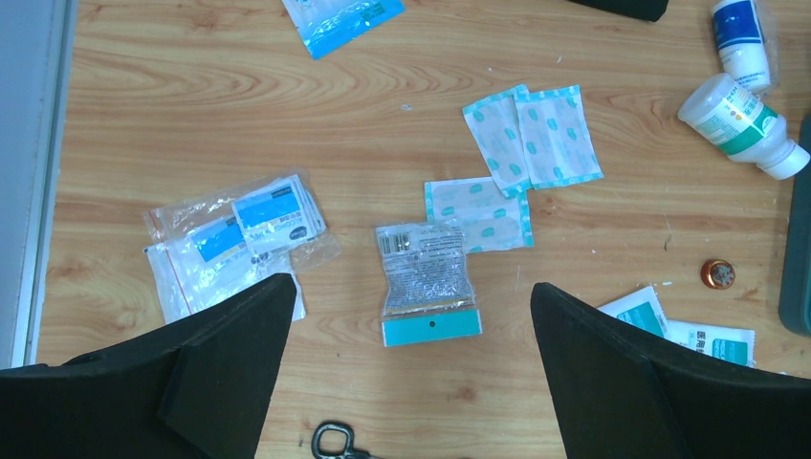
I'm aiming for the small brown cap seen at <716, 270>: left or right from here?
right
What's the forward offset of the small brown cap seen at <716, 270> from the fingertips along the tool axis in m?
0.125 metres
